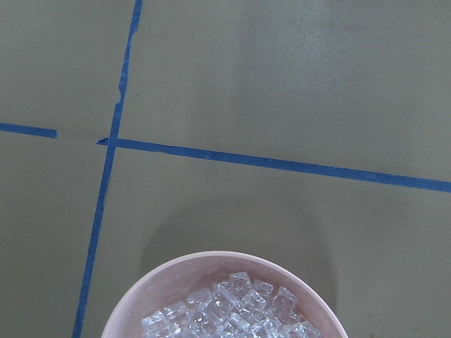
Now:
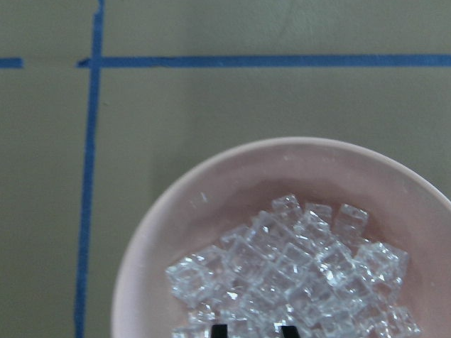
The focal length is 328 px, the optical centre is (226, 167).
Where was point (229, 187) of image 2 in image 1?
[194, 266]
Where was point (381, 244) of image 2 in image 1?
[301, 324]
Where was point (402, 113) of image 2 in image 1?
[341, 216]
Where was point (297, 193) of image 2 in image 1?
[249, 272]
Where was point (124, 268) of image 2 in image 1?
[109, 324]
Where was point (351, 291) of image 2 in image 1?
out of view
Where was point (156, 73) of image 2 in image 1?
[157, 157]
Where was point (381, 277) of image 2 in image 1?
out of view
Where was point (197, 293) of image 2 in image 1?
out of view
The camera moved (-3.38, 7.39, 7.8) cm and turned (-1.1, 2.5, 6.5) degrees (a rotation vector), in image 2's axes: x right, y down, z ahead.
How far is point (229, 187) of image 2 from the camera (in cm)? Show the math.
In image 1: (194, 266)
Lens distortion: small
Corrected for the turn = (194, 266) rotated by (1.1, -2.5, -6.5) degrees = (191, 263)
Disparity in y = 263 − 187 = 76 px
Pixels from centre = 263 − 167 = 96 px
Depth = (focal length × move down − pixels from centre × move ahead) ÷ disparity = (328 × 7.39 − 96 × 7.8) ÷ 76 = (2423.92 − 748.8) ÷ 76 = 1675.12 ÷ 76 = 22.0 cm
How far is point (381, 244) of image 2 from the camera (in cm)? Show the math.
In image 1: (301, 324)
Lens distortion: small
Corrected for the turn = (301, 324) rotated by (1.1, -2.5, -6.5) degrees = (302, 306)
Disparity in x = 302 − 381 = -79 px
Pixels from centre = 302 − 226 = 76 px
Depth = (focal length × move right − pixels from centre × move ahead) ÷ disparity = (328 × (-3.38) − 76 × 7.8) ÷ (-79) = (-1108.64 − 592.8) ÷ (-79) = -1701.44 ÷ (-79) = 21.5 cm
